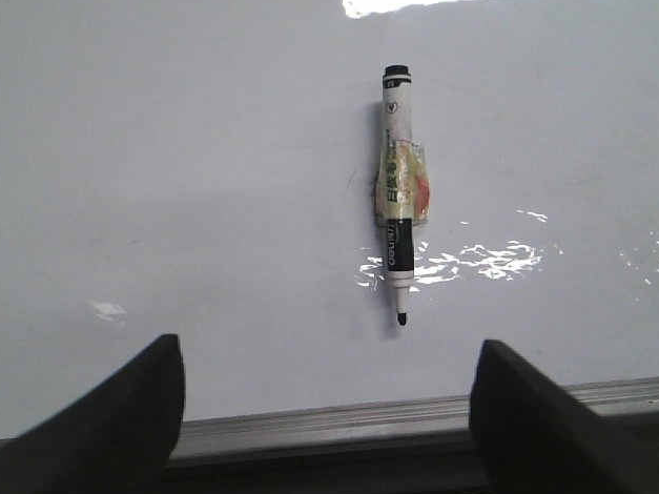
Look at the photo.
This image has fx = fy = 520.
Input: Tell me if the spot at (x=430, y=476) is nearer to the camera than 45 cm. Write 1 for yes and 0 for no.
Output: 1
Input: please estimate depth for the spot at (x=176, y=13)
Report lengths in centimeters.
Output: approx. 29.1 cm
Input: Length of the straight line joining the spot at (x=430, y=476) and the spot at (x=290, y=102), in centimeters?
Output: approx. 21.9 cm
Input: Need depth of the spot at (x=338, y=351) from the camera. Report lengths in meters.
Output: approx. 0.295 m
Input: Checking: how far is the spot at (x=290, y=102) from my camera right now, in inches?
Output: approx. 11.5 in
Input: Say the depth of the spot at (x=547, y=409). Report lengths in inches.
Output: approx. 3.4 in
